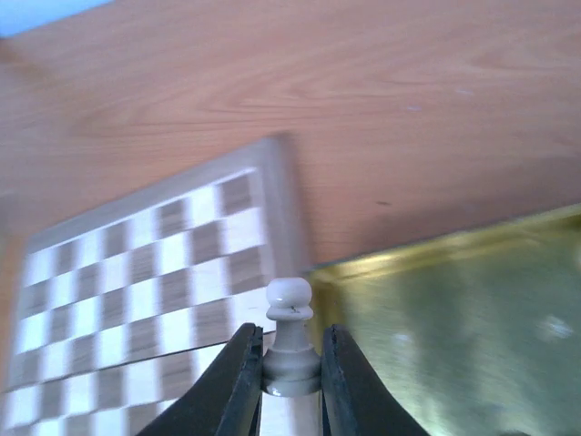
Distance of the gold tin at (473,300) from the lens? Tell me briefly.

The depth of the gold tin at (473,300) is 20.4 cm.

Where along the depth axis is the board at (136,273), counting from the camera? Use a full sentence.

The estimated depth of the board at (136,273) from the camera is 28.2 cm.

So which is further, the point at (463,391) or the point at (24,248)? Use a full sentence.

Comparing how far the point at (463,391) and the point at (24,248) are from the camera, the farther is the point at (24,248).

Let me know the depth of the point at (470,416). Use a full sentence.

Looking through the camera, the point at (470,416) is about 18.8 cm away.

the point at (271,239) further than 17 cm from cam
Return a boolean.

true

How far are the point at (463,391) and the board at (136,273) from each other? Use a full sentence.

A string stretched from the point at (463,391) to the board at (136,273) would measure 24.0 cm.

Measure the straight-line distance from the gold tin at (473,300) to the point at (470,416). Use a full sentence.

The actual distance between the gold tin at (473,300) and the point at (470,416) is close to 6.1 cm.

